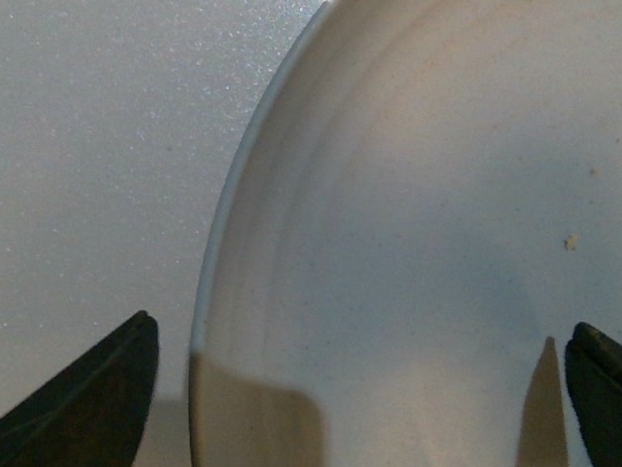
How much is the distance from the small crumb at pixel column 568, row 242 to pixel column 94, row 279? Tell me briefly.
0.095 m or so.
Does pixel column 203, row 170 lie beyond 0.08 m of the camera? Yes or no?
yes
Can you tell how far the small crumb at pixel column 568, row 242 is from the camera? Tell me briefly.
Looks like 0.108 m.
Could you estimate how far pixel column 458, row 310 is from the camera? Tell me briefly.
Roughly 0.106 m.
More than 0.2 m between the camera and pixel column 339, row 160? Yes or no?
no
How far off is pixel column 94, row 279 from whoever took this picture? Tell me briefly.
The camera is 0.106 m from pixel column 94, row 279.
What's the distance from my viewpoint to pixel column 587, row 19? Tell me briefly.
About 0.106 m from the camera.
